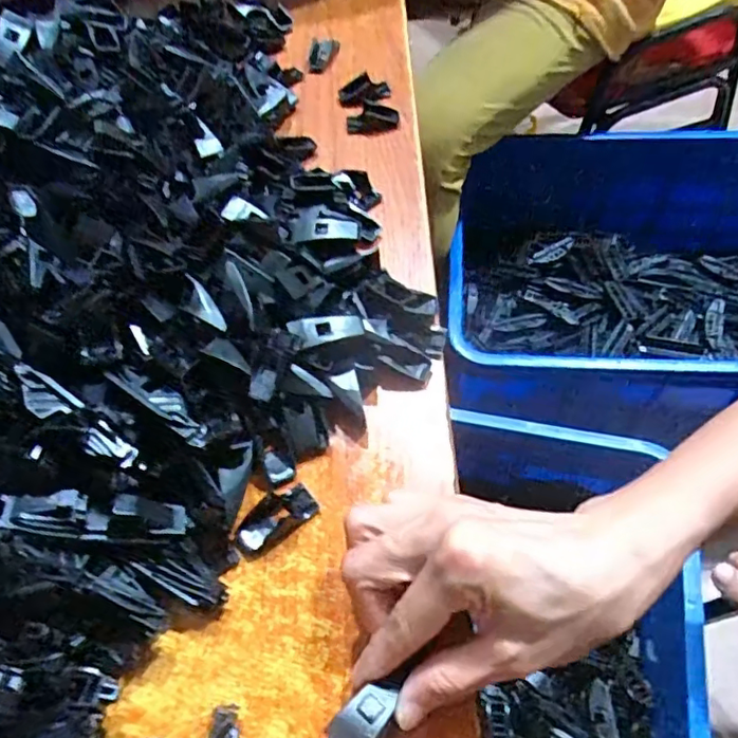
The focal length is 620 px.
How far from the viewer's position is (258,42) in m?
0.549

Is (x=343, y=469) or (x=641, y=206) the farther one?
(x=641, y=206)

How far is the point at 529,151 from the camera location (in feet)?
2.968

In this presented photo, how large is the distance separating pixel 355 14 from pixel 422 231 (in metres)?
0.291

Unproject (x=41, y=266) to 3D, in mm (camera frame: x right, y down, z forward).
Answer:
(-175, -55, 329)

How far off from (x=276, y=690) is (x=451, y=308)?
58.5 cm

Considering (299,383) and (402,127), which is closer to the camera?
(299,383)

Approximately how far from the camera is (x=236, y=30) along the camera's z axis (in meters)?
0.549

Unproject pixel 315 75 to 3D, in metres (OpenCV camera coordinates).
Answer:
(-0.045, -0.249, 0.523)

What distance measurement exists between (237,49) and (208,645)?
482 millimetres

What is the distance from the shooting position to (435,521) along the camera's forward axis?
0.243 meters

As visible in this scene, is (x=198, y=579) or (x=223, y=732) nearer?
(x=223, y=732)

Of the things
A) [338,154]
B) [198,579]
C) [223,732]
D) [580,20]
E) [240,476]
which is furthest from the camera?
[580,20]

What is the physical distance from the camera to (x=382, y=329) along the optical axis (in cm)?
34.8

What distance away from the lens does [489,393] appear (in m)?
0.750

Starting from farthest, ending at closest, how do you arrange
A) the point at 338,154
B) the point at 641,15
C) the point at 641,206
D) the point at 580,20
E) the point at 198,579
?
the point at 641,206
the point at 641,15
the point at 580,20
the point at 338,154
the point at 198,579

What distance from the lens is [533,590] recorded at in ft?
0.726

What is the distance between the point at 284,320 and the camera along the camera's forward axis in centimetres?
33.7

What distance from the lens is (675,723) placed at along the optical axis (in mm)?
585

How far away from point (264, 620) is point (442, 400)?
0.145 meters

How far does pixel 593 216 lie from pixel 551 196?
88 mm

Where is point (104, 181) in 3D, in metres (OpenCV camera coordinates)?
(-0.151, -0.107, 0.350)

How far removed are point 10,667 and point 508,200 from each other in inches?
34.69
